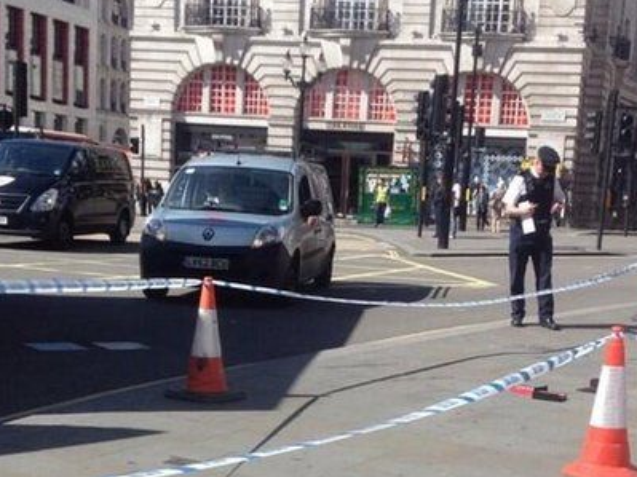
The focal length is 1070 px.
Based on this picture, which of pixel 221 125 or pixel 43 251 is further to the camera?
pixel 221 125

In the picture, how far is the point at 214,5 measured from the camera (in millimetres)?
46109

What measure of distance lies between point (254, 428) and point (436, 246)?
1932 centimetres

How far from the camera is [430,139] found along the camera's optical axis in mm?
28015

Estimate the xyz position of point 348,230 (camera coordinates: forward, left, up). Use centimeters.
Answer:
(3259, -92, 24)

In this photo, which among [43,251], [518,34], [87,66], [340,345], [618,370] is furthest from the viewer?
[87,66]

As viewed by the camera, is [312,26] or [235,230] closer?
[235,230]

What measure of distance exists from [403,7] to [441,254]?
23.4 m

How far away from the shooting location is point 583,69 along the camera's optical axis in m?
43.5

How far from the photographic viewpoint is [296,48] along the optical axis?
45.4 m

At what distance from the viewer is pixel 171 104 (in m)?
46.8

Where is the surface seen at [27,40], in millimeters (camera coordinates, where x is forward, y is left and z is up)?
(69174, 18783, 12799)

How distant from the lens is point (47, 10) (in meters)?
71.5

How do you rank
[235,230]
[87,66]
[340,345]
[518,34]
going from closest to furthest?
[340,345] → [235,230] → [518,34] → [87,66]

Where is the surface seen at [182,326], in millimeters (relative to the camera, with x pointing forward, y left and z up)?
(10403, 1316, -852)

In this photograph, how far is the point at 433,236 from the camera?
29937 mm

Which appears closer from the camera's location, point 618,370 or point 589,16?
point 618,370

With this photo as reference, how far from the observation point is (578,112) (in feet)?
142

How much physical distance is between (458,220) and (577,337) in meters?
24.6

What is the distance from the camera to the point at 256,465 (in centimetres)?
547

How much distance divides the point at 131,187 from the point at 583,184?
27.9 meters

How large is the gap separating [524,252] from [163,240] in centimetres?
388

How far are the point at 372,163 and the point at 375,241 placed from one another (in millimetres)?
18185
